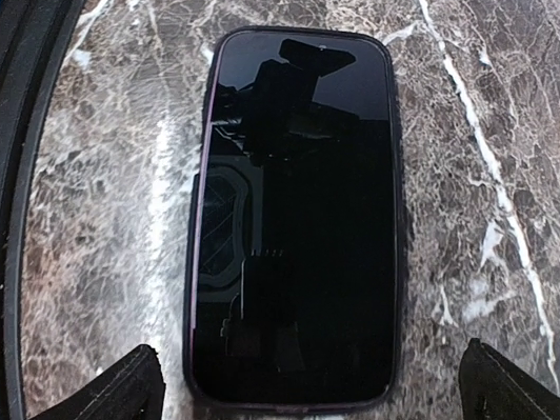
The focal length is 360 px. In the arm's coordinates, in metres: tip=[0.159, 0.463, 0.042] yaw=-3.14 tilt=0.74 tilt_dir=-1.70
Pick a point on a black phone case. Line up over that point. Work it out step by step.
Black phone case: pixel (395, 117)
Spot straight below the gripper: (305, 357)
Gap right in the picture ~ 0.036 m
Gap up in the picture ~ 0.090 m
Picture right, in the arm's axes = (cos(yaw), sin(yaw)) = (cos(-3.14), sin(-3.14)) = (-1.000, -0.002)
Picture up, in the arm's axes = (-sin(yaw), cos(yaw)) = (0.002, -1.000)
Move = gap right * picture right + gap up * picture up = 0.036 * (-1.000, -0.002) + 0.090 * (0.002, -1.000) = (-0.036, -0.090) m
Target = tip + move = (0.159, 0.463) + (-0.036, -0.090) = (0.123, 0.373) m
Distance to move = sqrt((-0.036)**2 + (-0.090)**2) = 0.097 m
Lined up before moving (within 0.02 m)? 0.097 >= 0.02, so no
